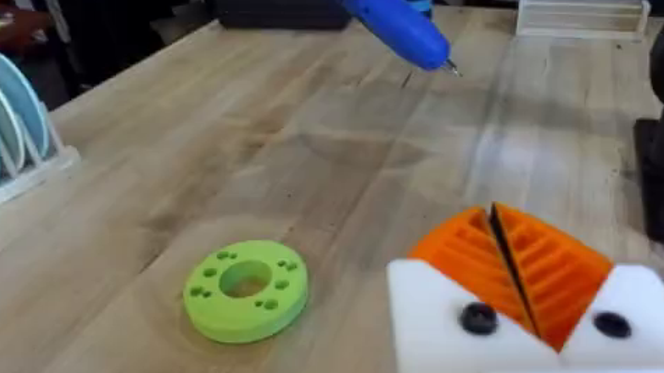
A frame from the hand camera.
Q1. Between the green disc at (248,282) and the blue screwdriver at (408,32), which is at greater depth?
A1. The blue screwdriver is the more distant one.

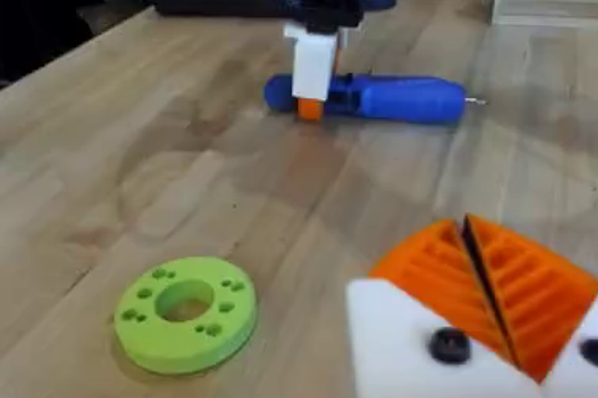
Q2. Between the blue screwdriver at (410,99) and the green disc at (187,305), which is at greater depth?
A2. The blue screwdriver is the more distant one.

